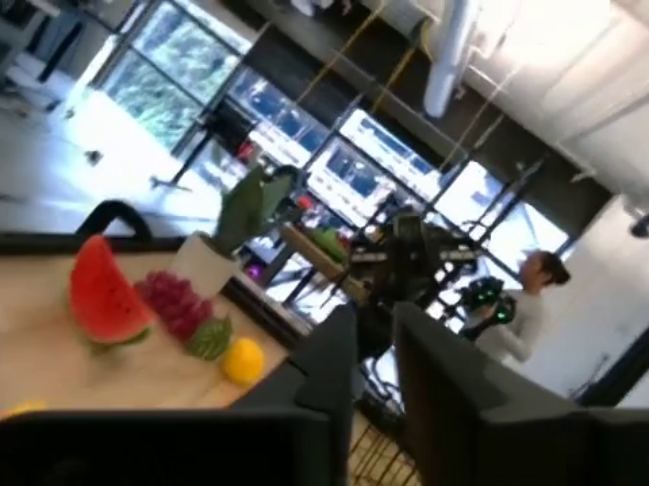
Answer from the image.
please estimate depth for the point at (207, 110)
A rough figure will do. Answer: 464 cm
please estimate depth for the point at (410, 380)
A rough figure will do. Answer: 9 cm
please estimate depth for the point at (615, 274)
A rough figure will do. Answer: 381 cm
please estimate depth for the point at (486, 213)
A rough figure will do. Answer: 417 cm
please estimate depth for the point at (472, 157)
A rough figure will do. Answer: 415 cm
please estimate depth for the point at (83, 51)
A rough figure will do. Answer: 440 cm
